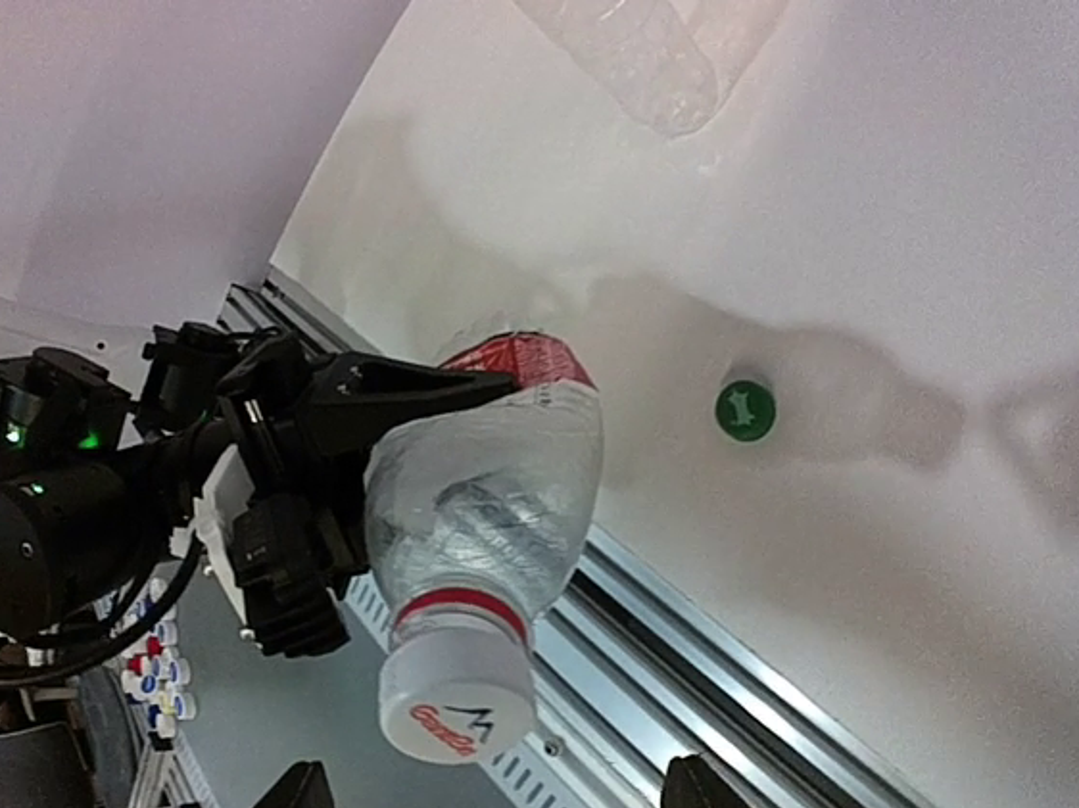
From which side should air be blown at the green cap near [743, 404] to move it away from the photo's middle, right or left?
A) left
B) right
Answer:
A
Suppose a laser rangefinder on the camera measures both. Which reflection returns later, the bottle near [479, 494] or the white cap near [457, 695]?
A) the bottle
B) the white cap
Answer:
A
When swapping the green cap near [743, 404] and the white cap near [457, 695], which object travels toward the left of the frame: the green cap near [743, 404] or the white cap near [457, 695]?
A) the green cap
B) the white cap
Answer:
A
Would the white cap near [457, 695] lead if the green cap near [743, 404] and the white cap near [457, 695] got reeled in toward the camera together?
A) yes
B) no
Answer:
A
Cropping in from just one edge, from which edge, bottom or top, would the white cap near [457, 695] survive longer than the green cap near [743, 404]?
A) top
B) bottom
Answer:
A
